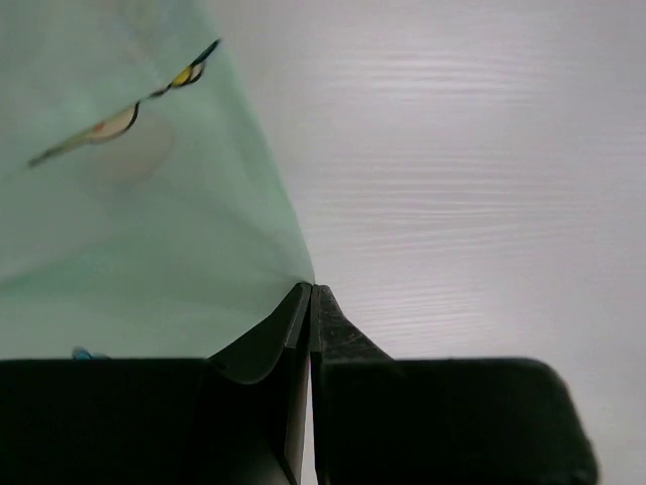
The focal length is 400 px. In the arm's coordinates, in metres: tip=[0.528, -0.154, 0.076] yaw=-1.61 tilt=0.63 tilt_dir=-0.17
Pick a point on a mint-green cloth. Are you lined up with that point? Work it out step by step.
Mint-green cloth: pixel (151, 239)
Going straight down, the gripper lands at: (305, 262)
Offset right in the picture ≈ -0.068 m
Offset up in the picture ≈ 0.013 m
Picture right, in the arm's axes = (cos(yaw), sin(yaw)) = (cos(-1.61), sin(-1.61)) = (-0.039, -0.999)
Picture up, in the arm's axes = (-sin(yaw), cos(yaw)) = (0.999, -0.039)
Move = offset right × picture right + offset up × picture up = -0.068 × (-0.039, -0.999) + 0.013 × (0.999, -0.039) = (0.016, 0.067) m
New position = tip + move = (0.528, -0.154) + (0.016, 0.067) = (0.544, -0.087) m
Length of the move = √(0.016² + 0.067²) = 0.069 m
Lined up (within 0.02 m)? 0.069 ≥ 0.02, so no
